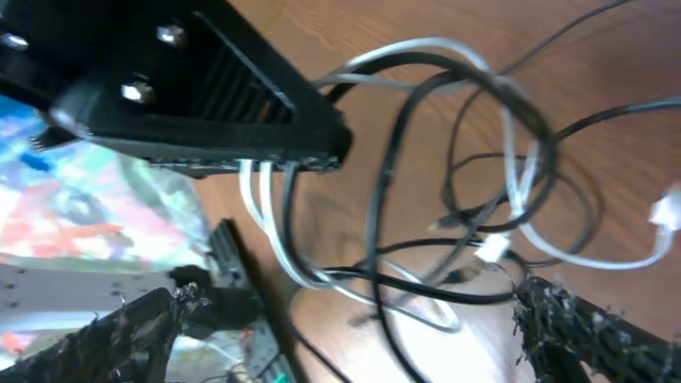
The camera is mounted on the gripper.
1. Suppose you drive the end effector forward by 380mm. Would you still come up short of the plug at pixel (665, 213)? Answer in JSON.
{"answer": false}
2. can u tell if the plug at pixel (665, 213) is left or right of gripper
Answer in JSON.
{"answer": "right"}
